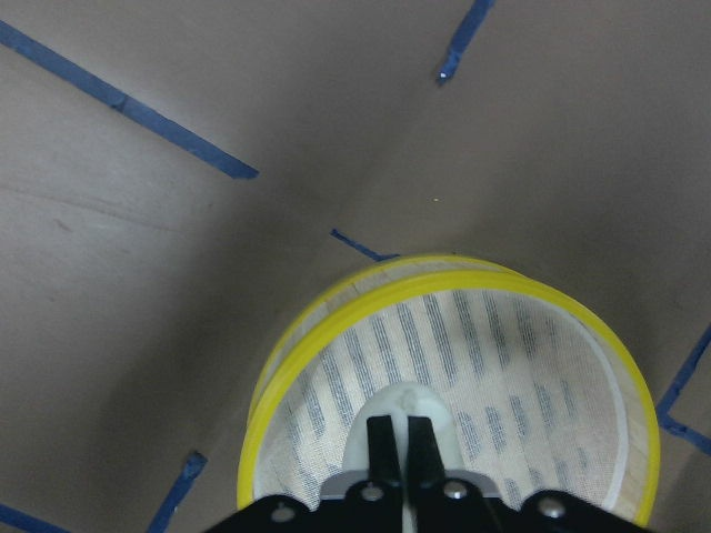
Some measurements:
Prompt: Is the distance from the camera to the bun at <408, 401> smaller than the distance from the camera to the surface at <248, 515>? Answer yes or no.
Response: No

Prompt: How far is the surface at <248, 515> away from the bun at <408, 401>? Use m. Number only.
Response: 0.074

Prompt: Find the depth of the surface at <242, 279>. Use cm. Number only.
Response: 29.2

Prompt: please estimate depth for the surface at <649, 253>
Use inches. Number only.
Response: 12.6

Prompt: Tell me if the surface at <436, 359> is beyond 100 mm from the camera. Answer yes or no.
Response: Yes

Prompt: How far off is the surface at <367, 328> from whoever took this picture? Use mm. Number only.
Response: 236

